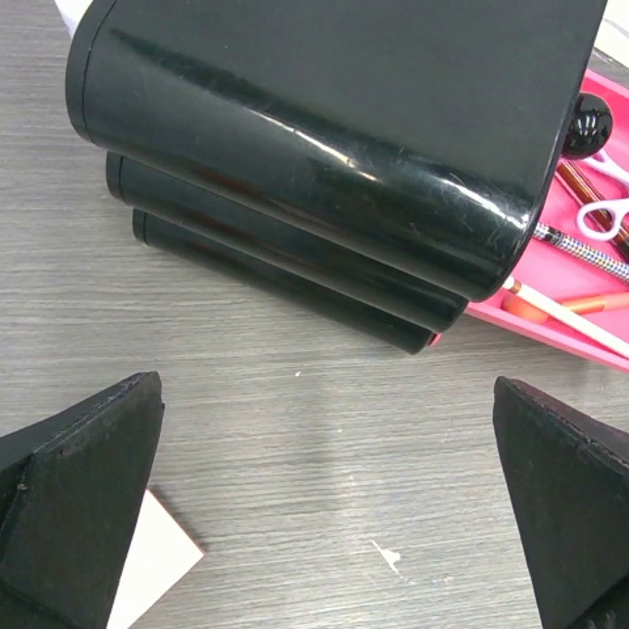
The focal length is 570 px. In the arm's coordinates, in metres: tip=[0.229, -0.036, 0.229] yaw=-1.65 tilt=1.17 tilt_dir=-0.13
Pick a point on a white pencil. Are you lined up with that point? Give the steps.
White pencil: at (595, 333)
Going straight down, the gripper lands at: (291, 445)
Gap right in the picture ≈ 0.174 m
Gap up in the picture ≈ 0.060 m
Picture right, in the arm's axes = (cos(yaw), sin(yaw)) = (cos(-1.65), sin(-1.65)) = (-0.079, -0.997)
Picture up, in the arm's axes = (-sin(yaw), cos(yaw)) = (0.997, -0.079)
Move = gap right × picture right + gap up × picture up = 0.174 × (-0.079, -0.997) + 0.060 × (0.997, -0.079) = (0.046, -0.178) m
Target = tip + move = (0.229, -0.036) + (0.046, -0.178) = (0.275, -0.214) m
Length of the move = √(0.046² + (-0.178)²) = 0.184 m
Lined up (within 0.02 m)? 0.184 ≥ 0.02, so no
